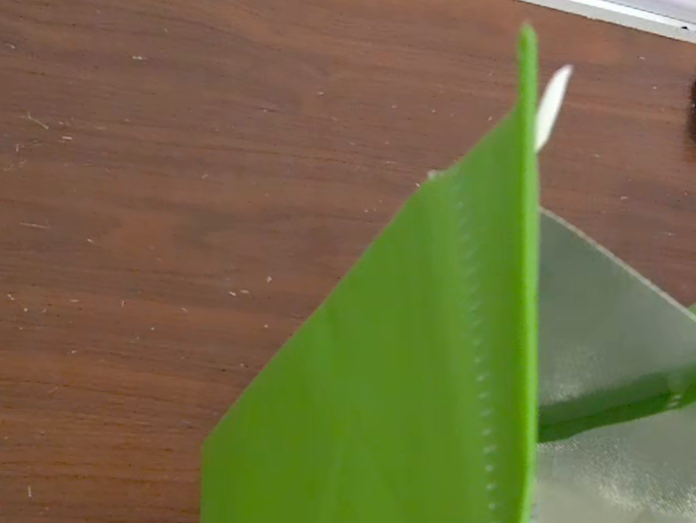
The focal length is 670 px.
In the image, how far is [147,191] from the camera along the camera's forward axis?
0.394 m

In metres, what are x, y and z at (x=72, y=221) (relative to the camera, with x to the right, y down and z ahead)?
(-0.135, -0.014, 0.379)

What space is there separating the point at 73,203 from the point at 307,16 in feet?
0.604

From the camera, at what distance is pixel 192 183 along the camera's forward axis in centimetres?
40.1

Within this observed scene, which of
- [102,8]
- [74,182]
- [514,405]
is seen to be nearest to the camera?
[514,405]

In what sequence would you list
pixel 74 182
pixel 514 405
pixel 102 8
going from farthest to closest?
pixel 102 8
pixel 74 182
pixel 514 405

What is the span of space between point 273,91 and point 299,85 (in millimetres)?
17

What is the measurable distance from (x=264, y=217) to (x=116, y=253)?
77 millimetres

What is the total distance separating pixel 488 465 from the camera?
0.085 metres

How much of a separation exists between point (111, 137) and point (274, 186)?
0.086 meters

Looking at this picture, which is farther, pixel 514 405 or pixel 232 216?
pixel 232 216

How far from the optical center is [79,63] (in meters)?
0.423

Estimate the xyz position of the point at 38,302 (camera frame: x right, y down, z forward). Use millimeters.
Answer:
(-146, 23, 356)

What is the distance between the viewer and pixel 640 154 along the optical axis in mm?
471

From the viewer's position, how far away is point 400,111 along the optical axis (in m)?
0.450

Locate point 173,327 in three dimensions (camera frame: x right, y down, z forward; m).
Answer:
(-0.086, 0.035, 0.360)

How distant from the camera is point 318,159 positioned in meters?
0.422

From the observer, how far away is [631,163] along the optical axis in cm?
46.6

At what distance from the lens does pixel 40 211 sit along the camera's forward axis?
0.379 metres

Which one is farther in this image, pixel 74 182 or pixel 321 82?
pixel 321 82

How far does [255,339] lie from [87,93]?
0.157 metres

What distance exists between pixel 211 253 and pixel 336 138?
4.10 inches
